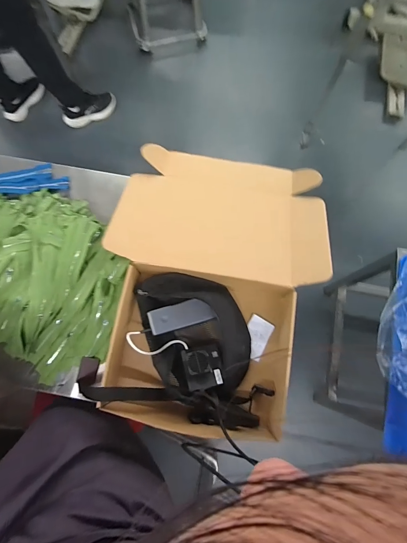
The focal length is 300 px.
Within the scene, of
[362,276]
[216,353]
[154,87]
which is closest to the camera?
[216,353]

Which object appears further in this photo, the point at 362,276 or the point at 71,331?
the point at 362,276

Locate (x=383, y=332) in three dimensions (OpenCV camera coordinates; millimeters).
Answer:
(362, 123, 595)

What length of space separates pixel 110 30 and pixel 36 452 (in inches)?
78.64

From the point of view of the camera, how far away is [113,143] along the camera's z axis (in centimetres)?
175.9

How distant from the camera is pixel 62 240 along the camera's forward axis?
0.603 m

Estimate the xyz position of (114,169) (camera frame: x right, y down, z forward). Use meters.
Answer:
(-0.550, -0.635, 1.838)

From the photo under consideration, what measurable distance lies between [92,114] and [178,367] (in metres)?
1.347

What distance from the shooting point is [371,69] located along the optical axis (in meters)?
1.577

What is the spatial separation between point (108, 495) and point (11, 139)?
1.757m

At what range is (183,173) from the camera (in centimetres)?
73.8

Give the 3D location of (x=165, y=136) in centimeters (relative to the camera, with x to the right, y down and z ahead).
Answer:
(-23.9, -84.5, 185.7)

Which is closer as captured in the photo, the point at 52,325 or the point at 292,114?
the point at 52,325

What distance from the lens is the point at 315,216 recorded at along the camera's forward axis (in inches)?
25.71

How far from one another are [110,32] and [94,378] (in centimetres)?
187.0

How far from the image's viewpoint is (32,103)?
1.419 metres

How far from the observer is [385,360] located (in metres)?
0.581

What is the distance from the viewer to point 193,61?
1.656m

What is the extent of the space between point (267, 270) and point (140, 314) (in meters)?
0.276

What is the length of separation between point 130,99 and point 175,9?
0.621 m

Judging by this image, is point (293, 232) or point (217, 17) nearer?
point (293, 232)

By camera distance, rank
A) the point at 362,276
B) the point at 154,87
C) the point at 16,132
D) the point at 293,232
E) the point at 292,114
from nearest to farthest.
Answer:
the point at 293,232, the point at 362,276, the point at 16,132, the point at 154,87, the point at 292,114

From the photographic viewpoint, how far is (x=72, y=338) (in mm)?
610
